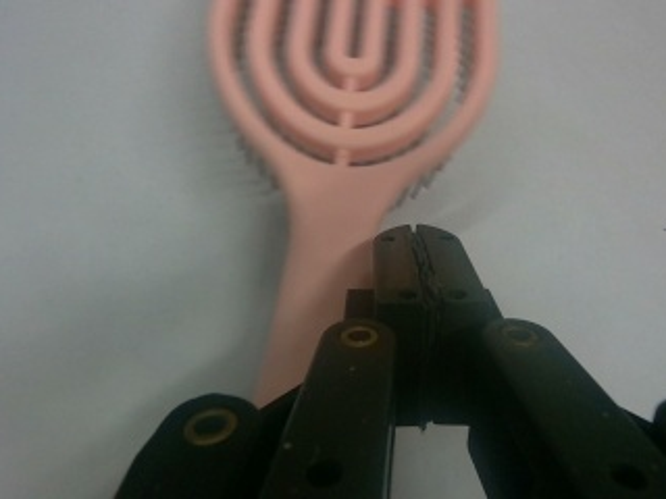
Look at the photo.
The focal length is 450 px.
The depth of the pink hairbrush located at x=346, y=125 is 112mm.
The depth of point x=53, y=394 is 111mm.
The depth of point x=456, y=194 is 139mm.
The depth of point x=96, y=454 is 106mm.
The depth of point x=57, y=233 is 128mm.
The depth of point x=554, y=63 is 164mm.
